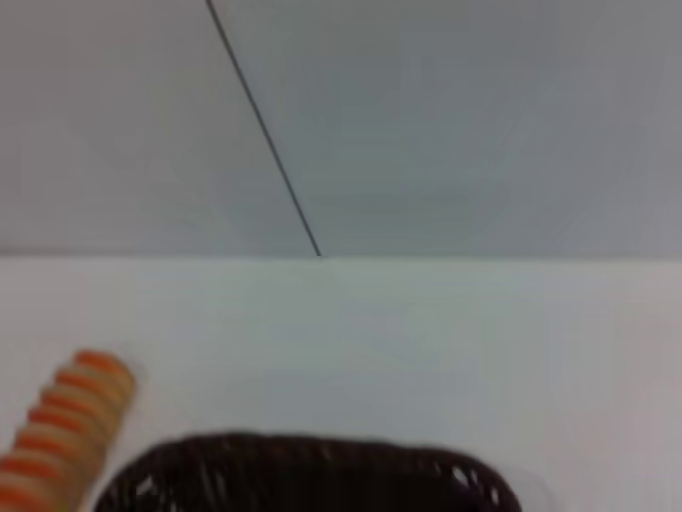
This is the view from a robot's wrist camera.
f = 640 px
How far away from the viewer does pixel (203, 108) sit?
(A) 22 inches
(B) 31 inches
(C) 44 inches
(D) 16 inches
D

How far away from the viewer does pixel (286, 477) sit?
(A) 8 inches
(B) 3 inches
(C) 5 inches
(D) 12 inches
D

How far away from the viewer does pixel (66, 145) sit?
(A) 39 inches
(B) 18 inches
B

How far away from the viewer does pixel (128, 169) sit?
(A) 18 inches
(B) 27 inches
A

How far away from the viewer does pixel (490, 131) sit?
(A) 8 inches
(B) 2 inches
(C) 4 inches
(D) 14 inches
D

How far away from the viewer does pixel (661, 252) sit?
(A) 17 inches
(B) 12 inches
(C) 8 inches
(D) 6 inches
A

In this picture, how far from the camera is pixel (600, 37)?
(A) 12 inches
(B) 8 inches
A

